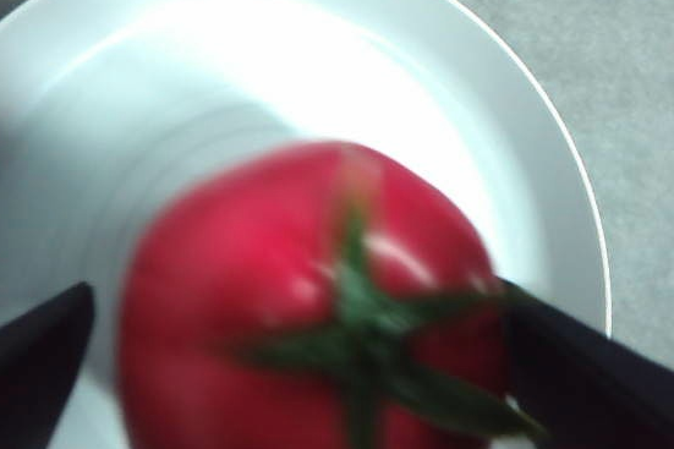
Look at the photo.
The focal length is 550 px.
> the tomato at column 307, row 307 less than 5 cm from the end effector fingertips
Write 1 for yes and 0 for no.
1
